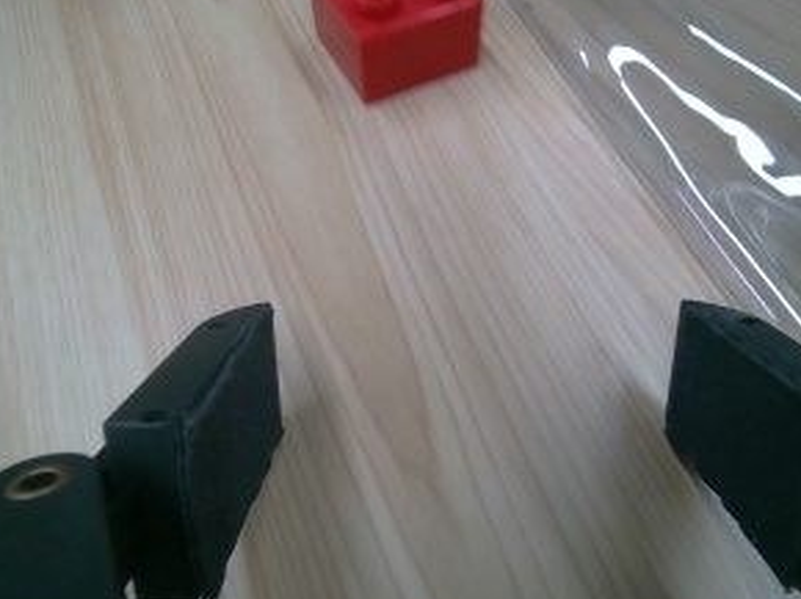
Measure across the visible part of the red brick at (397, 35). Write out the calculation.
Physical size ≈ 4.0 cm
Edges: (319, 35), (479, 35)
Size in the image = 479 - 319 = 160 px
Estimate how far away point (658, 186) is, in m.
0.131
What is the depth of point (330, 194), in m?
0.130
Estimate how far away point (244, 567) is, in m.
0.093
